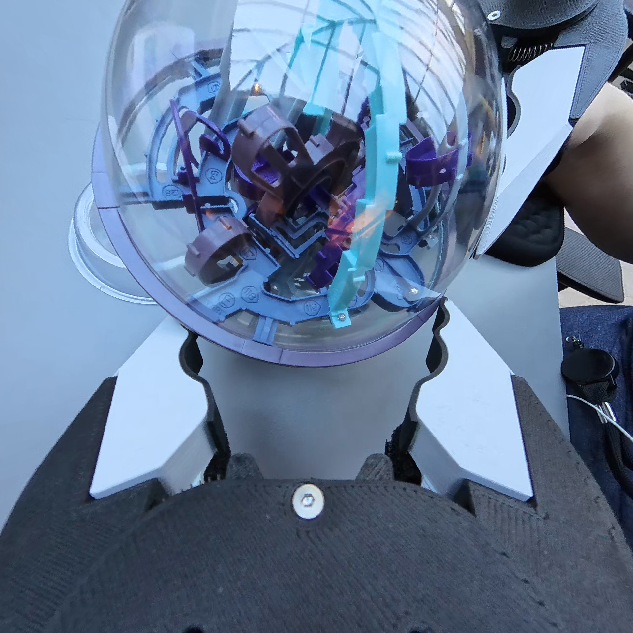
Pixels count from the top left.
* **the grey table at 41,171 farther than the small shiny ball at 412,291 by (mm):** 86
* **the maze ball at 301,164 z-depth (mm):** 80
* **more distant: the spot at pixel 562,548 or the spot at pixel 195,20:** spot at pixel 195,20
